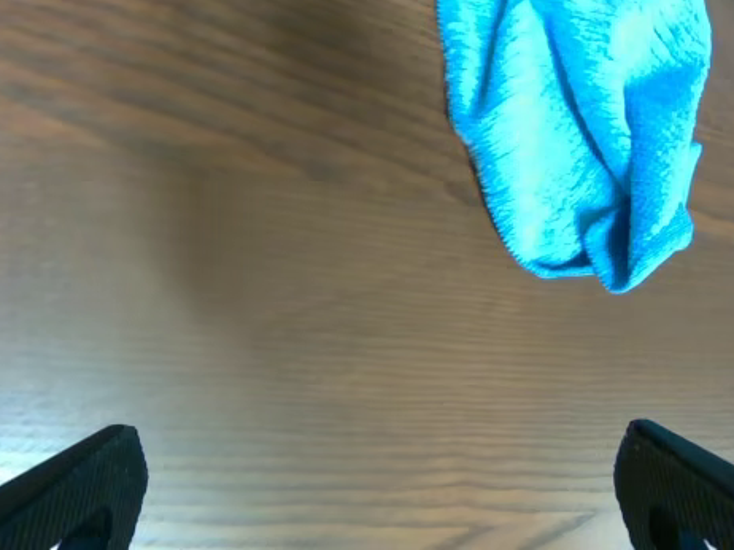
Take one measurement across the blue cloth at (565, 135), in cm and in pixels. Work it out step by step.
True size ≈ 13.8 cm
Opposite edges: (459, 135), (691, 135)
Apparent size = 691 − 459 = 232 px
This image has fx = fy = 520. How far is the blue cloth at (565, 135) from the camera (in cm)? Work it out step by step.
Depth = focal length × true size ÷ apparent size = 520 × 13.8 ÷ 232 = 30.9 cm
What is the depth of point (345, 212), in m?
0.264
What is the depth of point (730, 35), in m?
0.393
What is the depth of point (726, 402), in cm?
37.5
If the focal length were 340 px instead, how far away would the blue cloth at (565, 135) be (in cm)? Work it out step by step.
Depth = focal length × true size ÷ apparent size = 340 × 13.8 ÷ 232 = 20.2 cm
